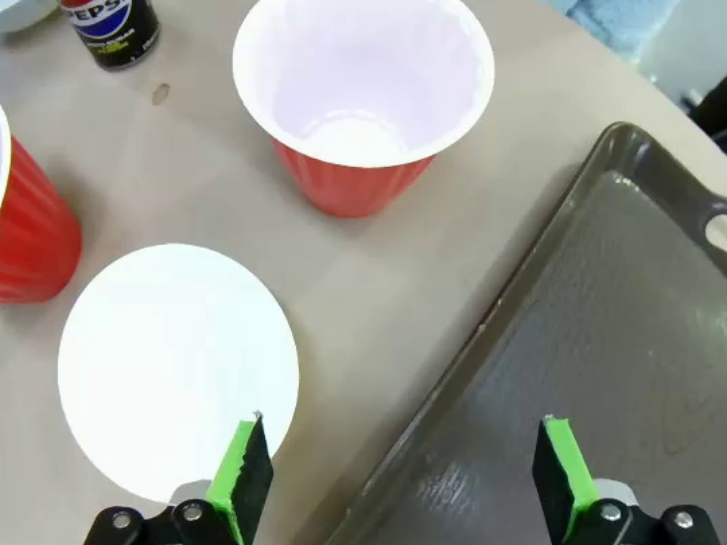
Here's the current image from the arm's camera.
distance camera to pixel x=533, y=22 (centimetres): 30.3
pixel x=405, y=124 camera depth (centimetres): 25.9
distance from camera to pixel x=313, y=41 (centimetres): 20.5
pixel x=243, y=141 z distance from camera (centimetres): 27.0
camera-to-pixel x=86, y=117 distance (centimetres): 26.8
depth reading for pixel x=346, y=100 (centimetres): 26.4
